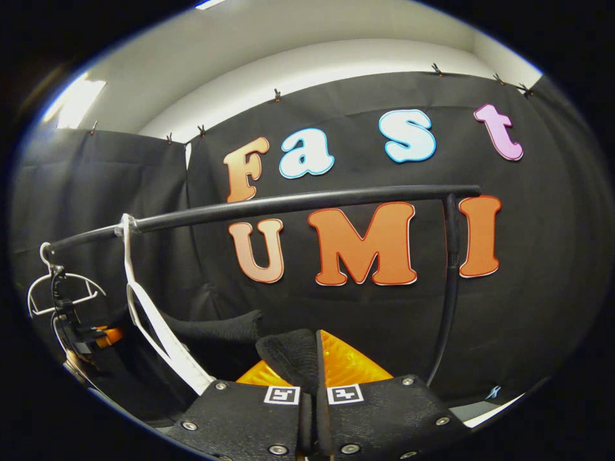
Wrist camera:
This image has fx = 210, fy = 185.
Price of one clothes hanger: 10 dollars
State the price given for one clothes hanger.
One clothes hanger costs 10 dollars.
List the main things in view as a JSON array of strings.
["colourful letters", "black curtains", "black rail", "white hanger", "gripper with square markers", "dark cloth", "ceiling light"]
Who's farther from the camera here, the dark clothes rail at <295, 203> or pixel <469, 226>?
Pixel <469, 226>.
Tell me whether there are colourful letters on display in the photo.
Yes, there are.
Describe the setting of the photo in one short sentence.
It is an indoor space enclosed by black curtains, with a pale ceiling above.
